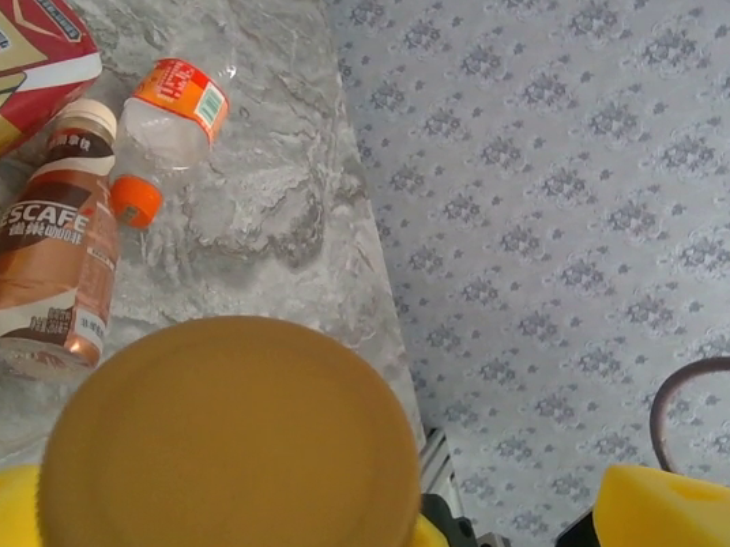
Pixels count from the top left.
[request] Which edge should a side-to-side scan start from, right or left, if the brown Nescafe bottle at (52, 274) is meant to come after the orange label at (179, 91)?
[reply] right
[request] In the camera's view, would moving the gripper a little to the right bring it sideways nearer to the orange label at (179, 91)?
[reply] no
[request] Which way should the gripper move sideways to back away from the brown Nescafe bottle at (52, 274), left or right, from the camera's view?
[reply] right
